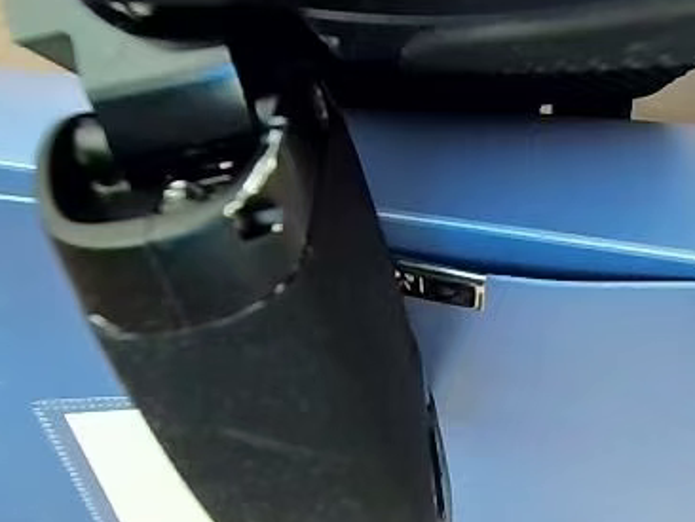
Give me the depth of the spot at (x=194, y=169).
It's about 6.3 cm away.
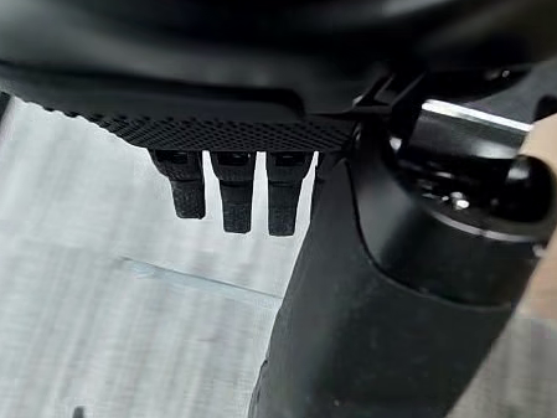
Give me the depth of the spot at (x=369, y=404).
It's about 6.7 cm away.
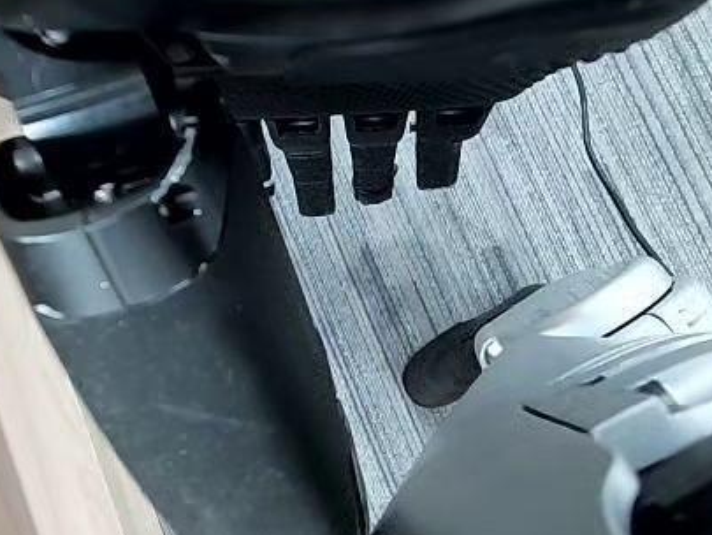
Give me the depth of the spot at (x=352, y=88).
It's about 6.7 cm away.
